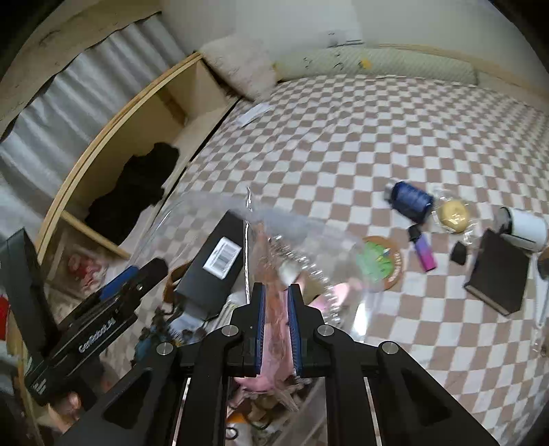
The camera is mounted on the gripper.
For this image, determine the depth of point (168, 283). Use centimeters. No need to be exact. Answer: 21 cm
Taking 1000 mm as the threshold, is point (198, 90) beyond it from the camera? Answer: no
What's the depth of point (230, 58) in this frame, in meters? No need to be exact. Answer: 0.57 m
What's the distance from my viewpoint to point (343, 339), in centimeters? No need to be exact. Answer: 7 cm
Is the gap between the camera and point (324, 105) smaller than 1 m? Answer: yes
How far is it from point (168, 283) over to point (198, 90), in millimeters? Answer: 845 mm
